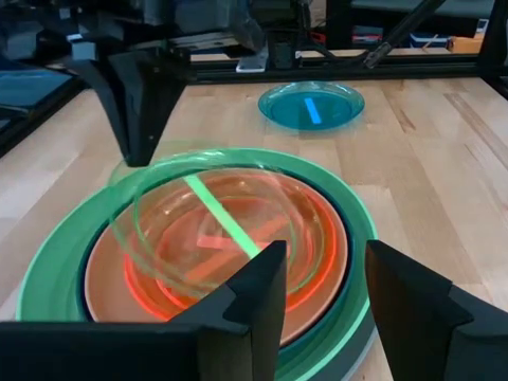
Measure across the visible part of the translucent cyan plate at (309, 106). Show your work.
Real span: about 15.2 cm
Edge pixels: (258, 106), (363, 106)
Span in pixels = 363 - 258 = 105 px
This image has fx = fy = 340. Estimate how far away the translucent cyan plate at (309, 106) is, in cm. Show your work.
Distance from the camera = focal length * real span / span in pixels = 340 * 15.2 / 105 = 49.2 cm
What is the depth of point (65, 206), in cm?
34.7
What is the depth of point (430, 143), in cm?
42.5
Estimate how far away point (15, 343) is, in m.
0.035
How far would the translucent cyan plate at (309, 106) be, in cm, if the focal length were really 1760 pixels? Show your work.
Distance from the camera = focal length * real span / span in pixels = 1760 * 15.2 / 105 = 254.8 cm
